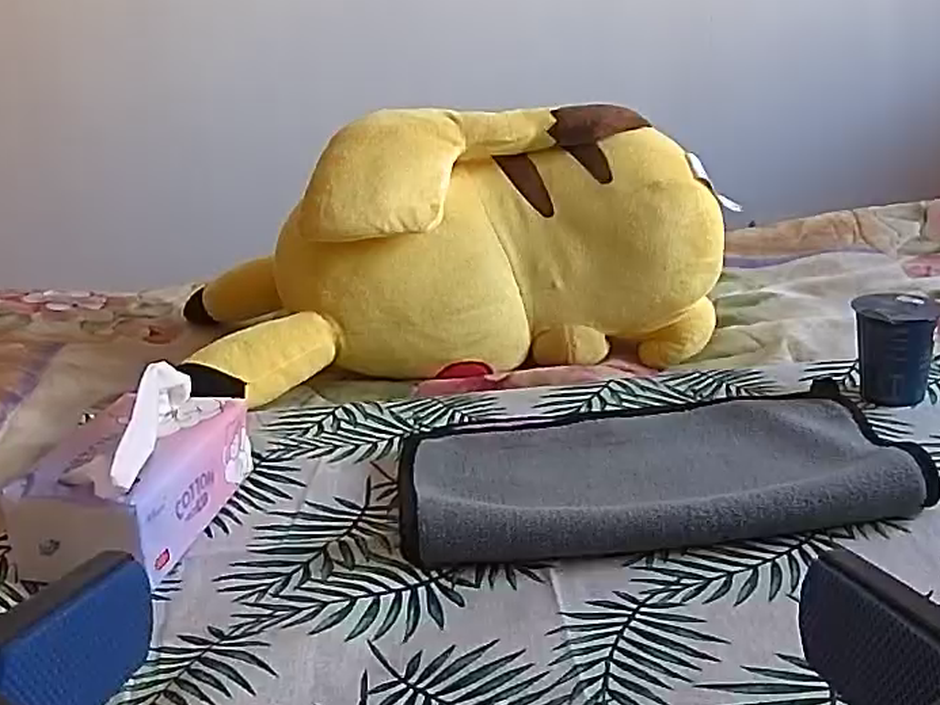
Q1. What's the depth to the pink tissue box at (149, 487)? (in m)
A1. Approximately 0.49m.

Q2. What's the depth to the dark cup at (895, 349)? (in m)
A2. Approximately 0.64m.

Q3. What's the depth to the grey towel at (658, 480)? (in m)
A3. Approximately 0.55m.

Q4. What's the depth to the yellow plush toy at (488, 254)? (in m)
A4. Approximately 0.81m.

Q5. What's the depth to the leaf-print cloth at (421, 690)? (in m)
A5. Approximately 0.40m.

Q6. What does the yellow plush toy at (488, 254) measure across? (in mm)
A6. I'd estimate 207mm.

